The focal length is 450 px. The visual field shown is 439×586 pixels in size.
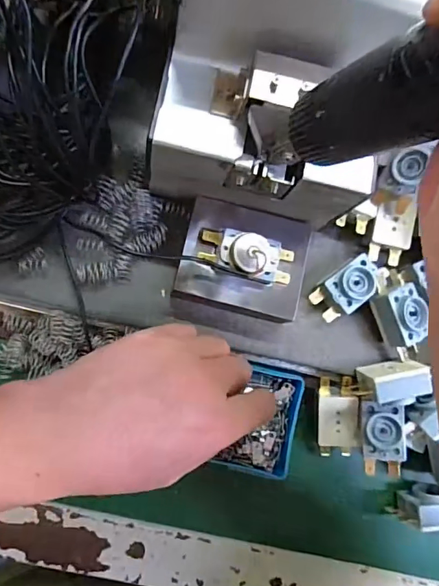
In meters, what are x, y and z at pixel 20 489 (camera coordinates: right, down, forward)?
(-0.088, 0.087, 0.193)

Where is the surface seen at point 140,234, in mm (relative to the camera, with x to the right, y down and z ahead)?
(-54, -40, 298)

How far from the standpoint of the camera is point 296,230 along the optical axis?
0.302 metres

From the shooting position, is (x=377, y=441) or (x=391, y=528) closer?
(x=377, y=441)

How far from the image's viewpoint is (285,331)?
0.317 m

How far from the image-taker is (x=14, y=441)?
0.192 metres

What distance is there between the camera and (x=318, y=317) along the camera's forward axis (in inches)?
12.43

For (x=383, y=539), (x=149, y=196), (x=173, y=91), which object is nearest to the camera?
(x=173, y=91)

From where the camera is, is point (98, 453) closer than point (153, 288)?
Yes

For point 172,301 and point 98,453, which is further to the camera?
point 172,301

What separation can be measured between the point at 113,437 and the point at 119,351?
0.144 feet

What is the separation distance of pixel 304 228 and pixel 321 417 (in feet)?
0.440

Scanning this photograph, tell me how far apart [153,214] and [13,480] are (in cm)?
17.9

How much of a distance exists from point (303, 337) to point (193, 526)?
0.156 metres

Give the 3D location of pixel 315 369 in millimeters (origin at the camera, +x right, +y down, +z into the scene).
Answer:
(67, 53, 324)

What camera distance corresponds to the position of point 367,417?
0.315 metres

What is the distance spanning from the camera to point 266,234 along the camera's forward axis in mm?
300

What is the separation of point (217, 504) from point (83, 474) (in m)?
0.159

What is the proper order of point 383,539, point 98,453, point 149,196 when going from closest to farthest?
point 98,453 < point 149,196 < point 383,539

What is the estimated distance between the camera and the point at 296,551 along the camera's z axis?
0.329 metres

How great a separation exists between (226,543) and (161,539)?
4.7 cm

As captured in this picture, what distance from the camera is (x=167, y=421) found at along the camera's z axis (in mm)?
214

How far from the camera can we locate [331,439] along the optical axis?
32.8cm
